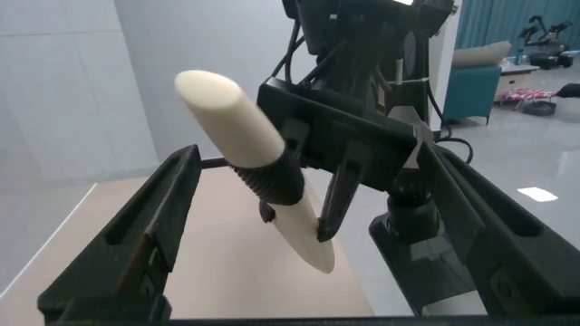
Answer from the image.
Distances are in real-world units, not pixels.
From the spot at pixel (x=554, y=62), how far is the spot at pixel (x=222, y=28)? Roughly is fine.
4.7 meters

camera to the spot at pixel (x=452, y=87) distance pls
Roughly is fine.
3.1 meters

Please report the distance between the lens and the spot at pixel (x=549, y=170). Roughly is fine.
2.5 meters

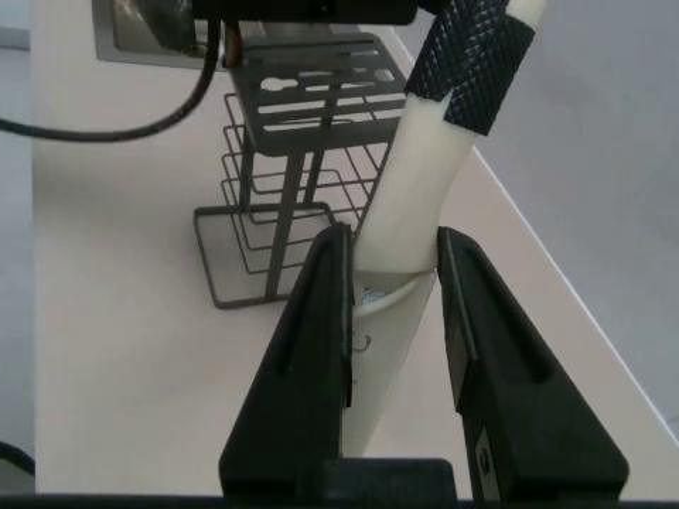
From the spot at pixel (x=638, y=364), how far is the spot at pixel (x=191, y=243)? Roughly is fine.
0.5 meters

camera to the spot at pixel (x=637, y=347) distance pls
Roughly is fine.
0.5 meters

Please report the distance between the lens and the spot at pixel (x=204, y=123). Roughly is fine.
0.6 meters

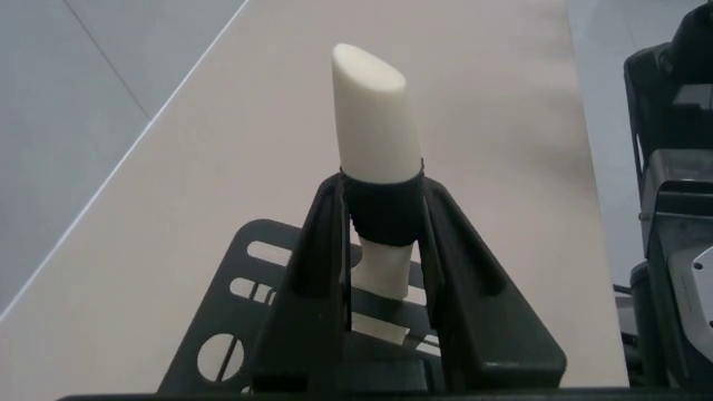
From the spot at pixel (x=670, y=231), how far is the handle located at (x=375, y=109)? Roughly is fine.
0.5 meters

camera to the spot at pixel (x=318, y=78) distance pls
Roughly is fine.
0.6 meters

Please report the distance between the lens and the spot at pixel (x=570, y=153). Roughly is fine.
0.4 meters

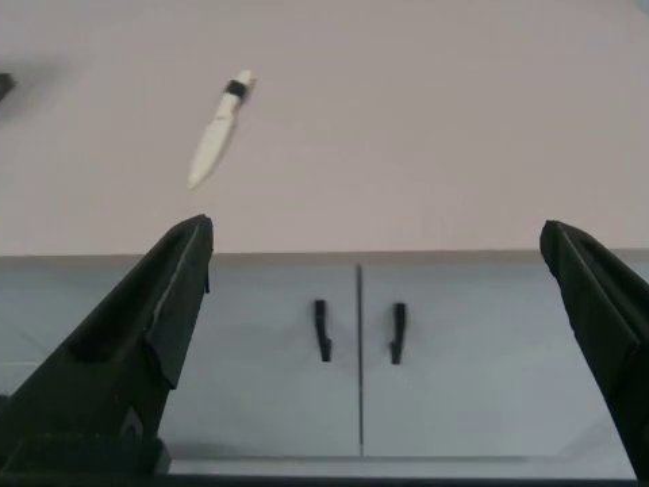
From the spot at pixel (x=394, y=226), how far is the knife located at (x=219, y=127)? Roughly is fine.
0.2 meters

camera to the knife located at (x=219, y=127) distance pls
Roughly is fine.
0.5 meters

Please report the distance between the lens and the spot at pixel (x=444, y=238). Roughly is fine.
0.4 meters

